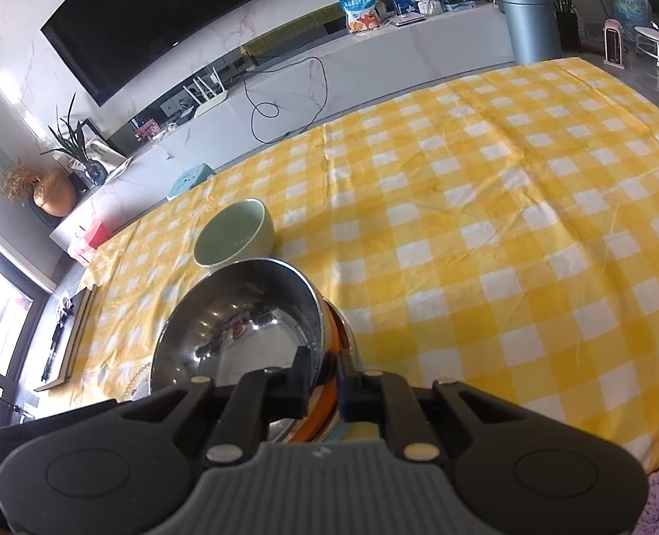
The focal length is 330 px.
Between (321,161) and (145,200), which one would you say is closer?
(321,161)

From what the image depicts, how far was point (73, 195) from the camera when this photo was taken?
1.796 m

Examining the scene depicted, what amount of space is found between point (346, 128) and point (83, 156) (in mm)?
1909

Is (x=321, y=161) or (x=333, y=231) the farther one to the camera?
(x=321, y=161)

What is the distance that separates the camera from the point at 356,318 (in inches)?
11.08

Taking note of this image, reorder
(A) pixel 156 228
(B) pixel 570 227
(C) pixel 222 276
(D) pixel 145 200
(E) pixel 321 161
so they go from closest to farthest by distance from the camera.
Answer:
(C) pixel 222 276
(B) pixel 570 227
(E) pixel 321 161
(A) pixel 156 228
(D) pixel 145 200

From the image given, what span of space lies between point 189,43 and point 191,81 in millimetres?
221

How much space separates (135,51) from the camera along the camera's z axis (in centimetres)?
121.5

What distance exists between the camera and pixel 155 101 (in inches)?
61.28

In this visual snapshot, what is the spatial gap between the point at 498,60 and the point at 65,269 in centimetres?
316.2

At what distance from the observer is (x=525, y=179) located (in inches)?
11.61

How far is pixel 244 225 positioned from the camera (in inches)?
15.15

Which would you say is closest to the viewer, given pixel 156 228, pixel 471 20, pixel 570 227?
pixel 570 227

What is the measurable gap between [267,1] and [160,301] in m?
1.548

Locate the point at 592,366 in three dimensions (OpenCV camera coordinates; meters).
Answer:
(0.184, 0.067, 0.173)

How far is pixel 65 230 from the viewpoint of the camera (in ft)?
6.001

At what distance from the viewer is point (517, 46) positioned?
107.0 centimetres

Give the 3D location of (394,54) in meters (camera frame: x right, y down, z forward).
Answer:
(0.291, -0.951, 1.255)

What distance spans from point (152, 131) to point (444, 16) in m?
1.688

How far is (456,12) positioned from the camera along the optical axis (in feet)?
3.595

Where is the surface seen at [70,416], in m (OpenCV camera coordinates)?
(-0.109, 0.062, 0.099)

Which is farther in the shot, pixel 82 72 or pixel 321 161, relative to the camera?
pixel 82 72

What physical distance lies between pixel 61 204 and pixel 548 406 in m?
2.565
